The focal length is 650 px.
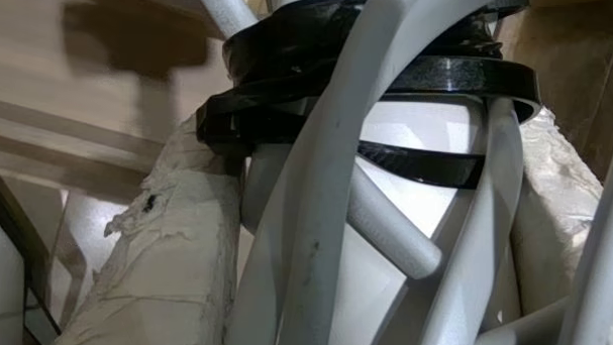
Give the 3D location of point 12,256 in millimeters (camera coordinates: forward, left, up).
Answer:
(838, 373, -107)

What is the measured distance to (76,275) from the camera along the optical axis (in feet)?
3.501

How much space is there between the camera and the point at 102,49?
0.792m

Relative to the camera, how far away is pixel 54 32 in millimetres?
775

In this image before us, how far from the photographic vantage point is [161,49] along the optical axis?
808mm

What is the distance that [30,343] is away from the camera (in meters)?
0.889

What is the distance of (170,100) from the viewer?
2.693 feet

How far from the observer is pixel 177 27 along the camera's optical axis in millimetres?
806

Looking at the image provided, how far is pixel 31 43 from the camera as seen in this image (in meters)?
0.771

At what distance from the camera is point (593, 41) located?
820mm
